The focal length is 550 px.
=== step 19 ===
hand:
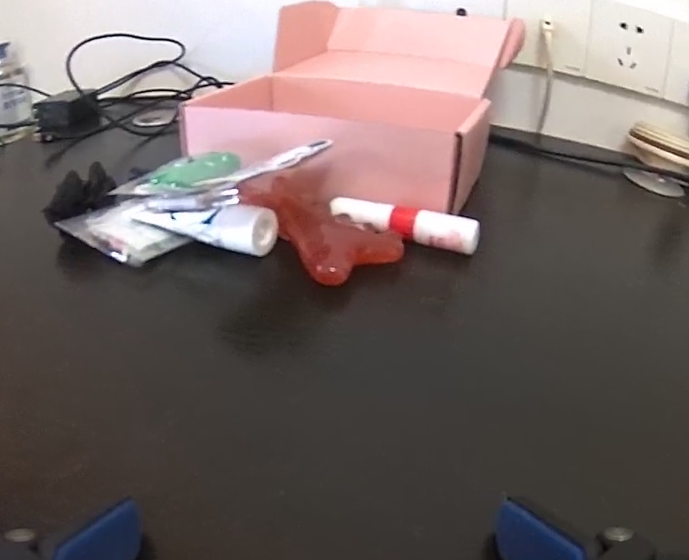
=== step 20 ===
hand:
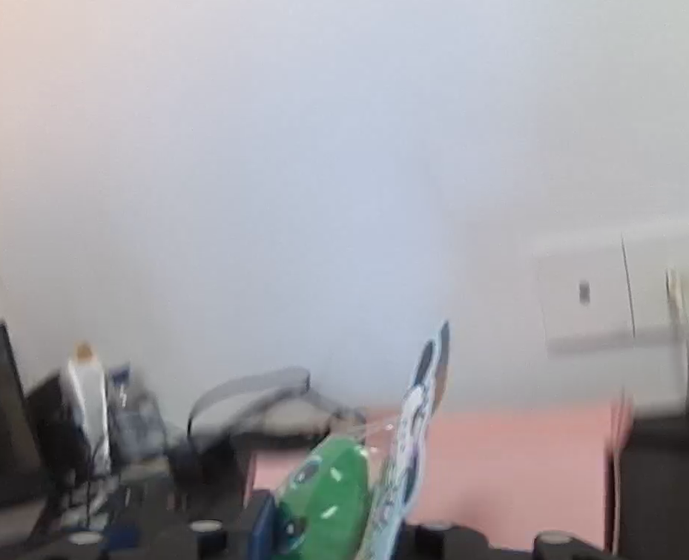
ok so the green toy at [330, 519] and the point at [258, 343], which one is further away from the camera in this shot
point at [258, 343]

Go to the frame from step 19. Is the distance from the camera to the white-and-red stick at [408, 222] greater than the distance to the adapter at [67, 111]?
nope

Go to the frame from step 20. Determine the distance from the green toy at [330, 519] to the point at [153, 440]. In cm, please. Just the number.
68.0

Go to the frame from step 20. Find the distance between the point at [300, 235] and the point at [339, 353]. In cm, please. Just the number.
13.6

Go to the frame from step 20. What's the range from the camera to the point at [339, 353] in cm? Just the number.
60.0

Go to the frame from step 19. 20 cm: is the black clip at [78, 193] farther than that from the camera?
yep

